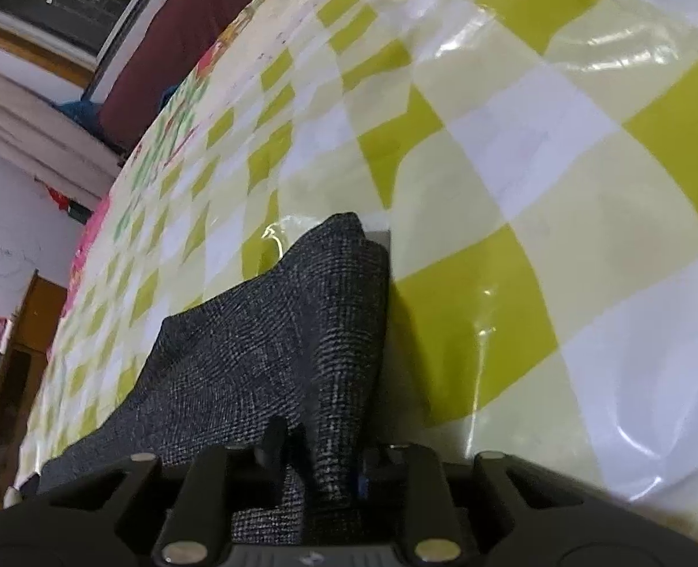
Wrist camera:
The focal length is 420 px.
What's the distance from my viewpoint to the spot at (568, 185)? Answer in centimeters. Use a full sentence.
Judging by eye, the spot at (568, 185) is 13.2 centimeters from the camera.
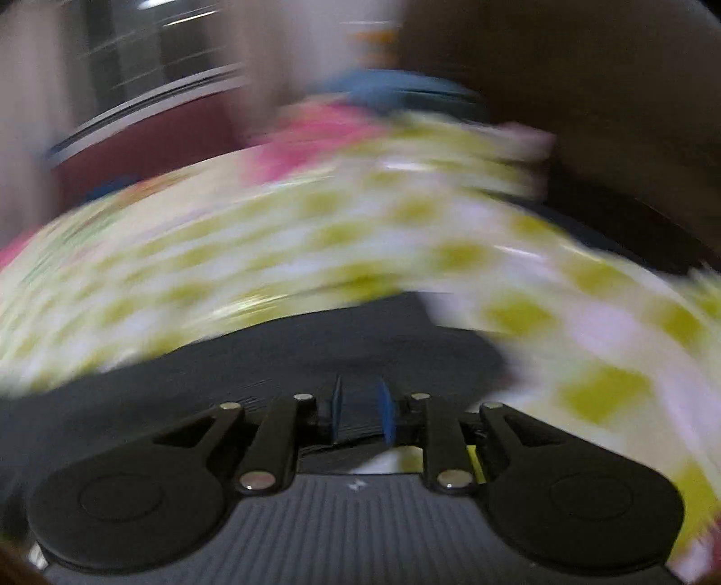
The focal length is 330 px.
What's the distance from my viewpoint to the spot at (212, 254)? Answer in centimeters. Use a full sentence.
Judging by eye, the spot at (212, 254) is 47.9 centimeters from the camera.
